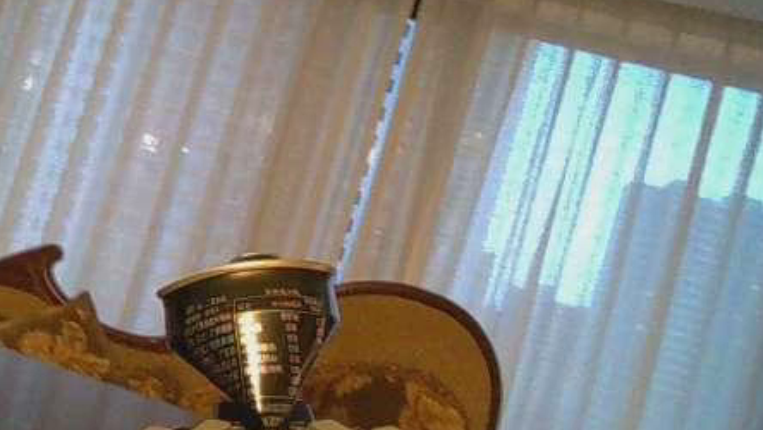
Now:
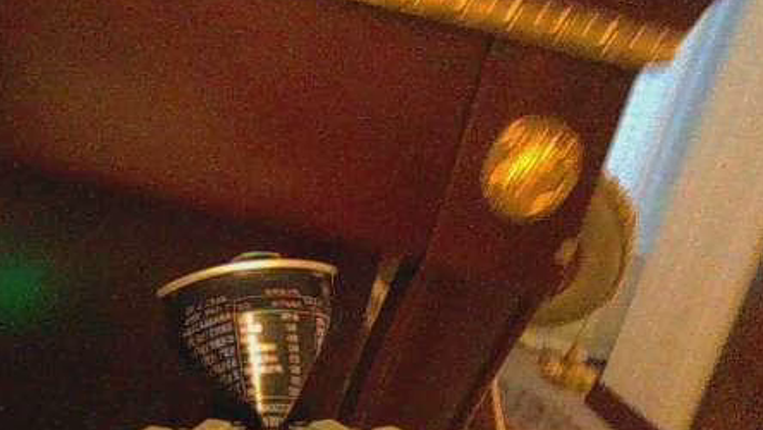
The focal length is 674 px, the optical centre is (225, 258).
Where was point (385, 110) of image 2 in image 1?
out of view
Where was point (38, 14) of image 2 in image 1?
out of view
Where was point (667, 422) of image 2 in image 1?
out of view
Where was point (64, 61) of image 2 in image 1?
out of view
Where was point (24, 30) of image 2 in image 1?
out of view
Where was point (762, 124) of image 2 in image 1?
out of view
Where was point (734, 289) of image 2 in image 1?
out of view
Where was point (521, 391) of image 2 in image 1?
out of view
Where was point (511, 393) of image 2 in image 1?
out of view
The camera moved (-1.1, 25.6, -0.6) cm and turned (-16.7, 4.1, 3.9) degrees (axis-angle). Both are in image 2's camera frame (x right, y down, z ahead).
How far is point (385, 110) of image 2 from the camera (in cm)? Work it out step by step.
Match in image 1: out of view, so can't triangulate
Depth by eye ≈ 31.9 cm
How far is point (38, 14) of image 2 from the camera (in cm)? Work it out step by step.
Match in image 1: out of view, so can't triangulate
Depth by eye ≈ 32.0 cm
